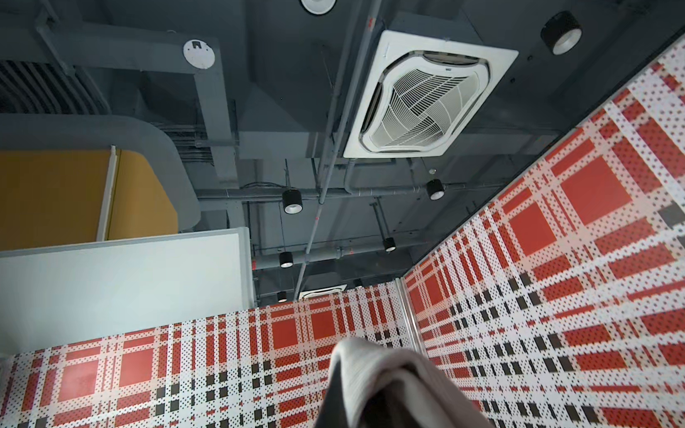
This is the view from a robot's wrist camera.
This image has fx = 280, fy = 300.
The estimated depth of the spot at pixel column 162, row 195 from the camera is 1848 millimetres.
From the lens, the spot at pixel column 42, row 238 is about 1303 millimetres away.
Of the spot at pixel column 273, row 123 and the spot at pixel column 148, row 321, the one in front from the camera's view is the spot at pixel column 148, row 321.
